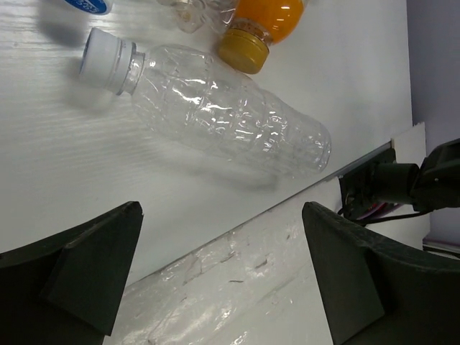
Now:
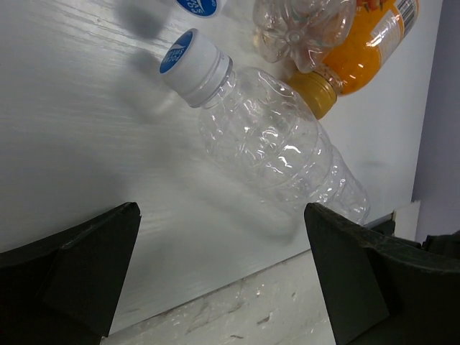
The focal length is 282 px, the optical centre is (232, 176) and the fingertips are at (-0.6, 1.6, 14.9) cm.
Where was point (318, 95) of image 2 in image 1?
[248, 50]
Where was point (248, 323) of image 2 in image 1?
[245, 269]
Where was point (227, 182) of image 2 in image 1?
[187, 151]
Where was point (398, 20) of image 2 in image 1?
out of view
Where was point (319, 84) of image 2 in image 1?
[245, 39]
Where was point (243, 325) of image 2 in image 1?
[240, 271]
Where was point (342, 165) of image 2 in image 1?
[282, 109]
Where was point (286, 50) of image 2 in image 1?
[197, 18]
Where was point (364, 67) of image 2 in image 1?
[290, 7]
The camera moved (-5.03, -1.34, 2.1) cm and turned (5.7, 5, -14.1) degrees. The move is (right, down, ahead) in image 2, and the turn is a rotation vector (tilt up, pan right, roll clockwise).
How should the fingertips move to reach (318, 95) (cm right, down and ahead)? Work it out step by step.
Same point in image 1: (248, 50)
Lens distortion: small
With the camera's turn undone = (248, 50) rotated by (-5.7, -5, 14.1) degrees = (249, 87)
Shift in x = 249 − 318 = -69 px
Pixels from centre = 249 − 232 = 17 px
Depth = (focal length × move right − pixels from centre × move ahead) / shift = (282 × (-5.03) − 17 × 2.1) / (-69) = (-1418.46 − 35.7) / (-69) = -1454.16 / (-69) = 21.1 cm
Right of the camera ≈ 6.6 cm
Down from the camera ≈ -6.2 cm
From the fingertips = (right, down, depth) − fingertips = (6.6, -6.2, 21.1) − (-0.6, 1.6, 14.9) = (7.2, -7.8, 6.2) cm
Between the fingers? no
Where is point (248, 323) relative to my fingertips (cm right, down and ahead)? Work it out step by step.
Same point in image 1: (245, 269)
Lens distortion: small
With the camera's turn undone = (245, 269) rotated by (-5.7, -5, 14.1) degrees = (193, 299)
Shift in x = 193 − 248 = -55 px
Pixels from centre = 193 − 232 = -39 px
Depth = (focal length × move right − pixels from centre × move ahead) / shift = (282 × (-5.03) − (-39) × 2.1) / (-55) = (-1418.46 − (-81.9)) / (-55) = -1336.56 / (-55) = 24.3 cm
Right of the camera ≈ 1.4 cm
Down from the camera ≈ 12.8 cm
From the fingertips = (right, down, depth) − fingertips = (1.4, 12.8, 24.3) − (-0.6, 1.6, 14.9) = (2.0, 11.2, 9.4) cm
Between the fingers? no
